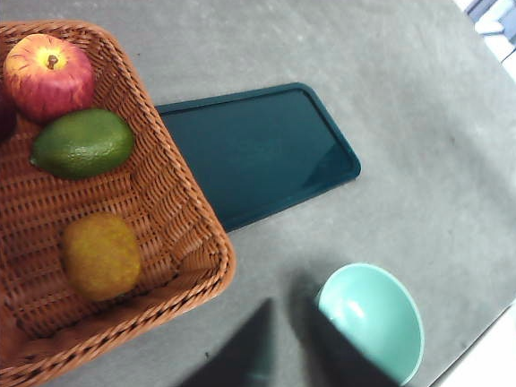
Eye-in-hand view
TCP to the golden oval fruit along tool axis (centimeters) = 17.5
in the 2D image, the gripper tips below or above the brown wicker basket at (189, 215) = below
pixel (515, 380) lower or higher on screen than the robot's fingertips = lower
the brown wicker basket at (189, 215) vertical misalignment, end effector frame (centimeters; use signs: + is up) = -5.9
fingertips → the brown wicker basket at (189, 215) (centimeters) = 25.8
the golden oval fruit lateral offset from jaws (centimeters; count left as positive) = +14.4
